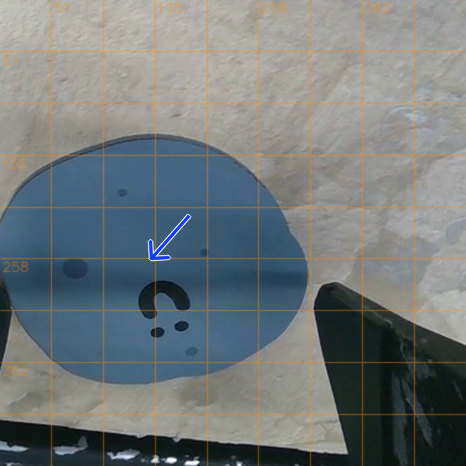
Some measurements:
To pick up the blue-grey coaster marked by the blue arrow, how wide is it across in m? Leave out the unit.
0.080
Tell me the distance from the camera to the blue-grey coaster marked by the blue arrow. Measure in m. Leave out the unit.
0.142
